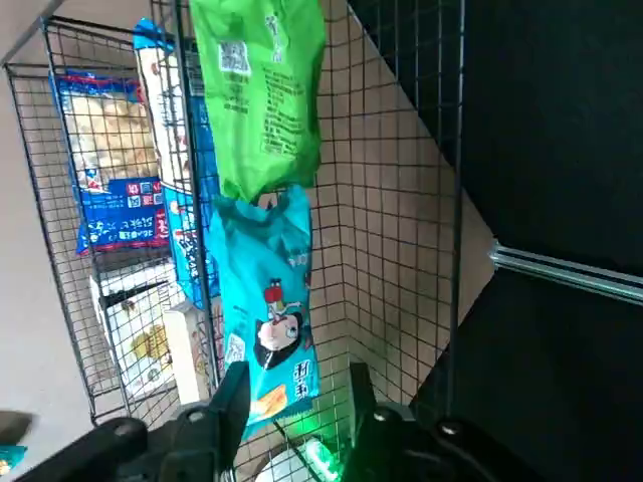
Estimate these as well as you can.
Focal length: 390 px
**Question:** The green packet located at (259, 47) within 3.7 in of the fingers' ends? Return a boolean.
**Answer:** False

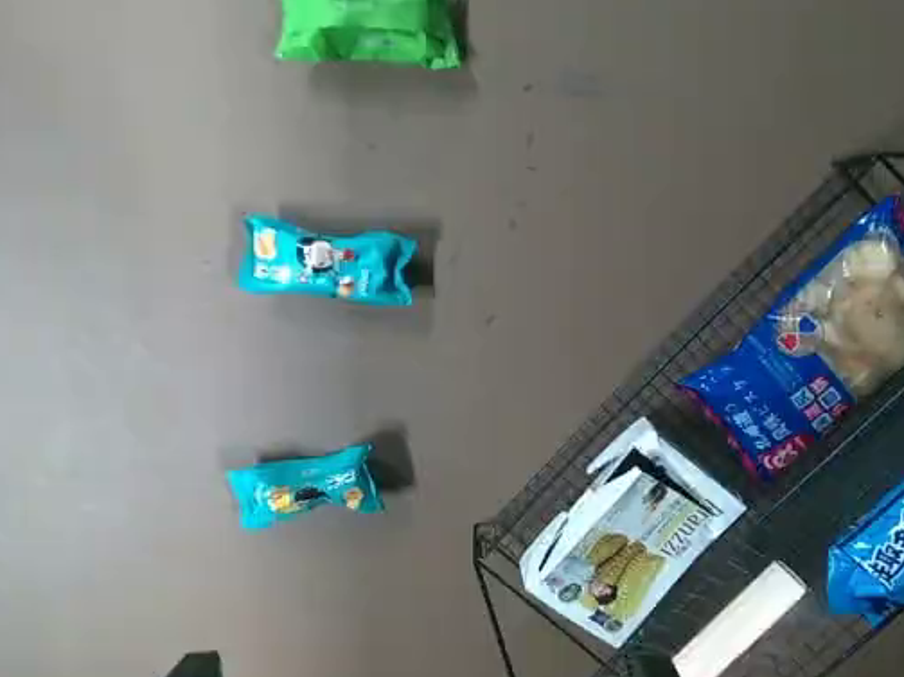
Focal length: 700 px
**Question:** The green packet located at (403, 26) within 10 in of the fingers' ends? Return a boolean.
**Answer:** False

